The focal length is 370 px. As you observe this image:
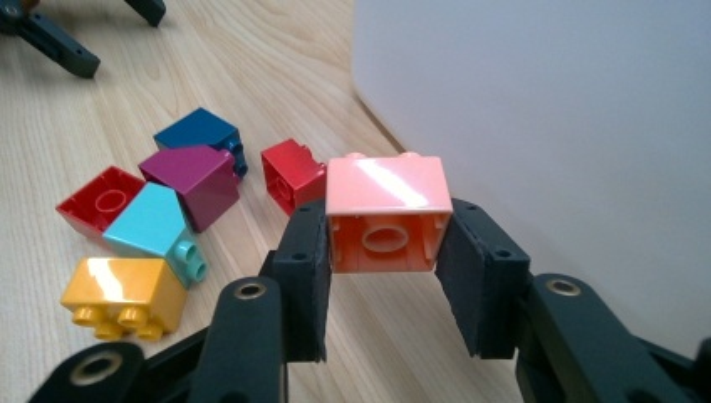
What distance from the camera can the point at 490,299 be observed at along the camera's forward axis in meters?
0.07

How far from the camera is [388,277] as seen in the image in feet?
0.58

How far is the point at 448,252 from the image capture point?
92mm

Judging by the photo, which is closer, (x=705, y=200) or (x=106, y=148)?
(x=705, y=200)

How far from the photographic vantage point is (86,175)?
0.20 m

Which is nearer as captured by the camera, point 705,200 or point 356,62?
point 705,200

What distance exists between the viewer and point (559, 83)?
0.381 ft

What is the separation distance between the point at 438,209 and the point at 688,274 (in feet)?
0.27

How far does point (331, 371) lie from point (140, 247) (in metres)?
0.09

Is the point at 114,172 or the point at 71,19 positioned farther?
the point at 71,19

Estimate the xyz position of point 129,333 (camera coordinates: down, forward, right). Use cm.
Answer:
(5.5, 15.1, -9.4)

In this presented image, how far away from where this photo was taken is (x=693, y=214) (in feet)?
0.33

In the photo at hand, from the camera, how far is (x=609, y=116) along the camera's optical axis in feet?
0.35

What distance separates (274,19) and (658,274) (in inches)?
13.10

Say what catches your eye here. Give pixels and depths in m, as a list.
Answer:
- pink brick (386, 215): 0.093 m

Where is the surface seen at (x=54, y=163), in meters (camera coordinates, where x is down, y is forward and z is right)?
(-0.022, 0.206, -0.171)

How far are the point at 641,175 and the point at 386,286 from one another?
0.11 metres

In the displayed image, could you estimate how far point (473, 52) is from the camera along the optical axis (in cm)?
14.3
